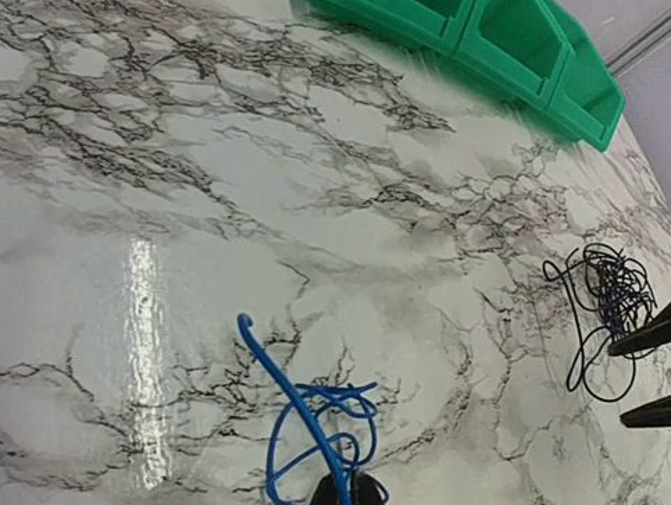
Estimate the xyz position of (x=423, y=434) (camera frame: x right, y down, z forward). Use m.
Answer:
(0.041, 0.086, 0.208)

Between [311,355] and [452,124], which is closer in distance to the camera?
[311,355]

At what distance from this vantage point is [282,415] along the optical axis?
0.178 metres

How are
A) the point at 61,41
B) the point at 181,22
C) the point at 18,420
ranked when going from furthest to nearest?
the point at 181,22, the point at 61,41, the point at 18,420

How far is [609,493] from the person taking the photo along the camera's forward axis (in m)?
0.262

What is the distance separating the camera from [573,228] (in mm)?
381

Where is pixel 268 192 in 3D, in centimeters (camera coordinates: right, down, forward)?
(-3.2, -2.9, 22.2)

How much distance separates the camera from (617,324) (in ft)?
1.114

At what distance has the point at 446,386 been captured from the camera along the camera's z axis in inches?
8.97

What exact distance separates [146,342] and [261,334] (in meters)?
0.048

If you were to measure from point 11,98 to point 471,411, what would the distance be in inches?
10.70

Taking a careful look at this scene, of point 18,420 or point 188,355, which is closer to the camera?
point 18,420

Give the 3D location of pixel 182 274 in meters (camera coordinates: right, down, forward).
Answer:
(-0.061, 0.009, 0.182)

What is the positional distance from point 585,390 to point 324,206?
0.227m

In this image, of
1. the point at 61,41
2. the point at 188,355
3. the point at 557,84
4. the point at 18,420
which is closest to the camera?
the point at 18,420

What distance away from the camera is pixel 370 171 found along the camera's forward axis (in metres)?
0.268

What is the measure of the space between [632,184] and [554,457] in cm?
47.0

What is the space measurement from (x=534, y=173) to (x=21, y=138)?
378 millimetres

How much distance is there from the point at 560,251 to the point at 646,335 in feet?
0.585

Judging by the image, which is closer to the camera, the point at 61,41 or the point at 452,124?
the point at 61,41

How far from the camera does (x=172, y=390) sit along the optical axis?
16.1 centimetres

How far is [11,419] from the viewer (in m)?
0.125

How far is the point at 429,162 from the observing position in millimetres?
304
